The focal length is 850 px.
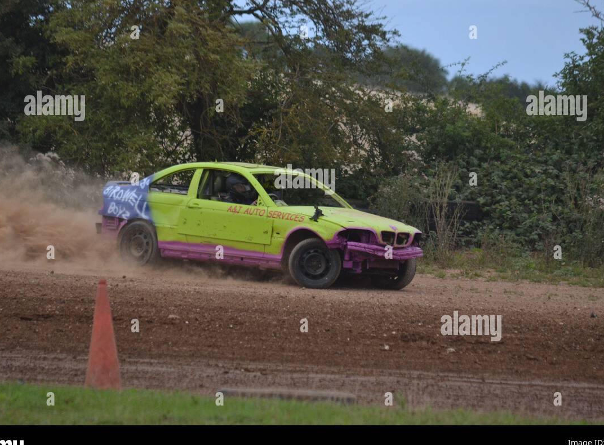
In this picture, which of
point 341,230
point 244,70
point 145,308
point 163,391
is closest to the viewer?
point 163,391

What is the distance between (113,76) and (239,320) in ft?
35.9

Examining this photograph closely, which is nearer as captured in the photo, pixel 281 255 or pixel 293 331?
pixel 293 331

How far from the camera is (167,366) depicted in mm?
7809

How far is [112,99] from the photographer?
19666mm

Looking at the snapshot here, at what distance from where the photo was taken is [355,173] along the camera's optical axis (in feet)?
72.3

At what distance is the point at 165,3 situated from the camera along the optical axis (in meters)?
20.0

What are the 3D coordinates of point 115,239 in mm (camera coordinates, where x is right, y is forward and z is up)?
(-3163, 14371, -286)

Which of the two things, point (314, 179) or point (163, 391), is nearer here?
point (163, 391)

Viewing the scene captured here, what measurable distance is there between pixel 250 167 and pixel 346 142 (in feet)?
27.3

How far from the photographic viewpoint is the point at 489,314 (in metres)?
10.7

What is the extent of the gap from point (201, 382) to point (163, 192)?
7173mm

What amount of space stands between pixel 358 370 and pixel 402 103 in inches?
669

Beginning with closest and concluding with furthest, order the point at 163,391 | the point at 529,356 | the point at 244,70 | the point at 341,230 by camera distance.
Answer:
1. the point at 163,391
2. the point at 529,356
3. the point at 341,230
4. the point at 244,70

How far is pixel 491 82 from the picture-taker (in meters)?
26.1

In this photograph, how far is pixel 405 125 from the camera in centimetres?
2363

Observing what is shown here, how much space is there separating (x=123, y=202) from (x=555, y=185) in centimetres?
1092

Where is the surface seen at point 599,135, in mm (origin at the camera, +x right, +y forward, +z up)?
(7439, 21109, 2168)

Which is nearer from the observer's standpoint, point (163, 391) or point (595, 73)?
point (163, 391)

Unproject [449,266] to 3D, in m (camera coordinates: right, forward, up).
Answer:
(3.00, 17.25, -0.89)

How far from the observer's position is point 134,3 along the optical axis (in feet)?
65.2

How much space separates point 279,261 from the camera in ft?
42.4

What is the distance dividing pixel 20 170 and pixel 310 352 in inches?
564
